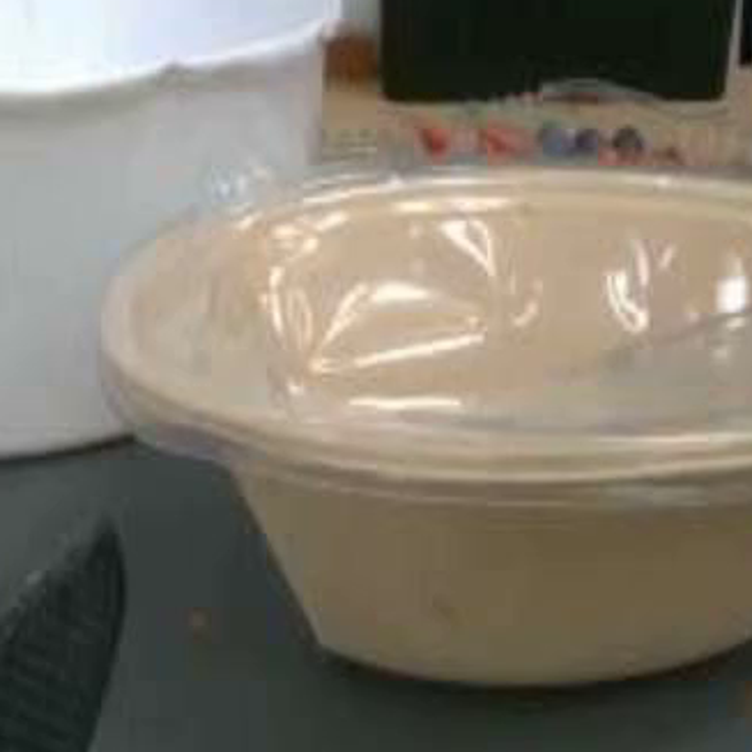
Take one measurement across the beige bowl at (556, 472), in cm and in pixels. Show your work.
True size ≈ 12.9 cm
Edges: (556, 169), (556, 681)
Apparent size = 681 - 169 = 512 px
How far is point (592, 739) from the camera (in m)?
0.246
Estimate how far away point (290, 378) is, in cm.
28.1
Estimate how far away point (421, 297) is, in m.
0.306
